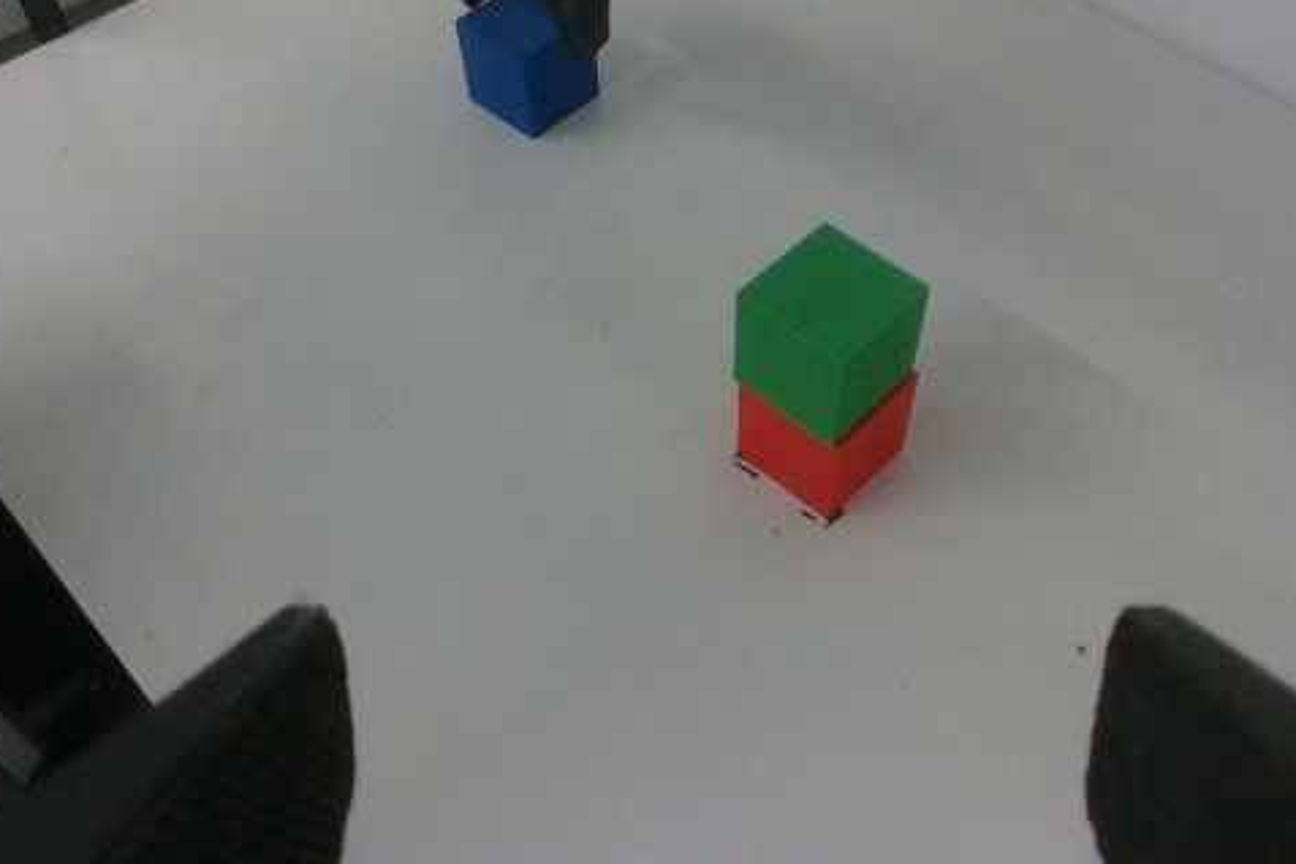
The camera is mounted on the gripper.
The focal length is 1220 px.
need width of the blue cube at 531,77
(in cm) 6.9 cm
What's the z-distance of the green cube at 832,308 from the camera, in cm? 43.1 cm
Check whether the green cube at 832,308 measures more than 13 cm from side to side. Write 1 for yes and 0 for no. 0
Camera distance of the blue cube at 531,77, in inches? 24.0 in
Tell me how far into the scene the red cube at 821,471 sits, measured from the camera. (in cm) 47.2 cm
